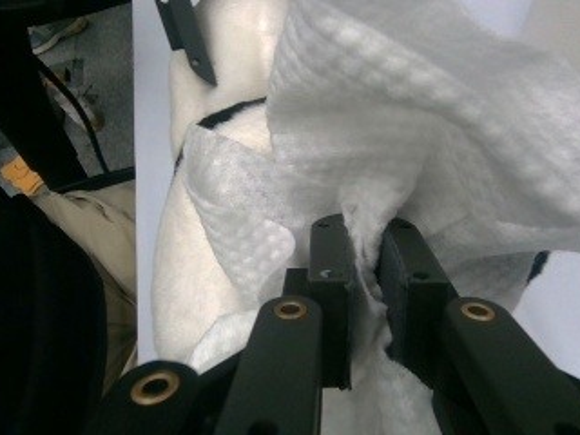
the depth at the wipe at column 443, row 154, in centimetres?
Approx. 9.0 cm.
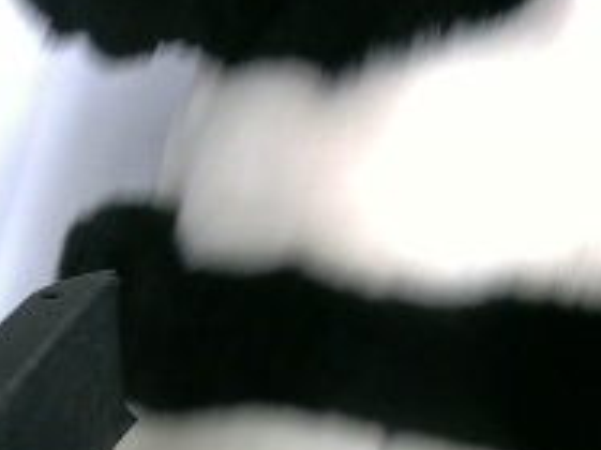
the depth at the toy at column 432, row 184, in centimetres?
Approx. 12.1 cm.
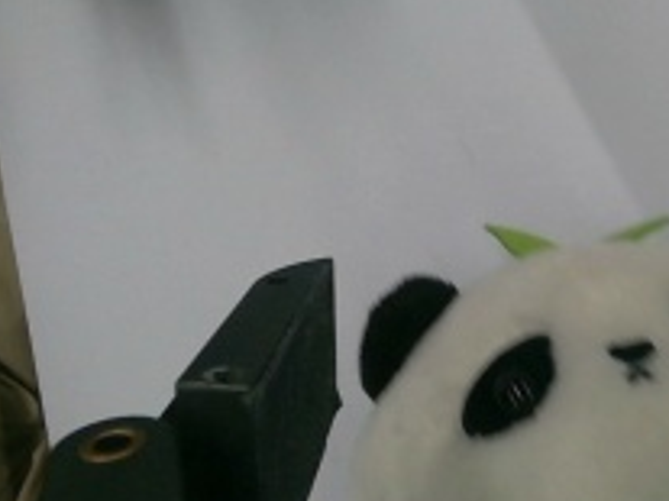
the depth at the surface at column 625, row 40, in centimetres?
Approx. 30.1 cm.
